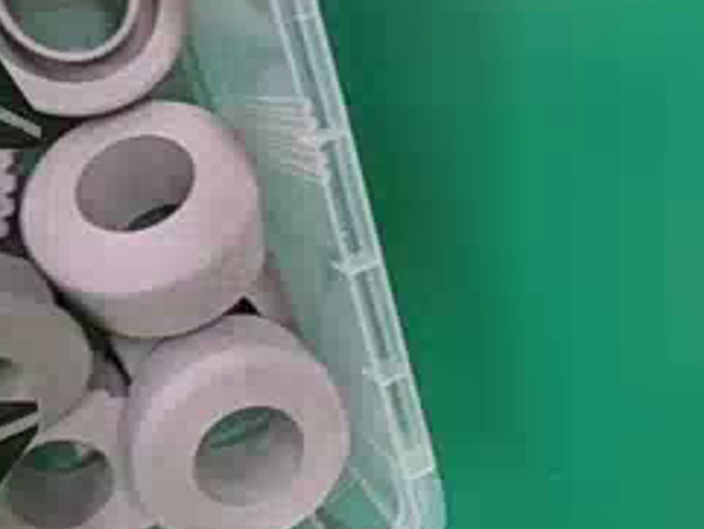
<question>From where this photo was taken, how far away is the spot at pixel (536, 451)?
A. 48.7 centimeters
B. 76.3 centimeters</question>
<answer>A</answer>
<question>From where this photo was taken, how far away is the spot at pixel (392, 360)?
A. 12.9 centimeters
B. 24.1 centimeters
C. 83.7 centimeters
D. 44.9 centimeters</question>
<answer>B</answer>
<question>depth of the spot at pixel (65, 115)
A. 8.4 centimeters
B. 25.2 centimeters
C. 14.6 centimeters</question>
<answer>B</answer>
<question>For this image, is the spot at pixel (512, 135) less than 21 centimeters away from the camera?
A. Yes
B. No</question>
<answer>B</answer>
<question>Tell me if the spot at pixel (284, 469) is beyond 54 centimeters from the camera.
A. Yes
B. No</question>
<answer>B</answer>
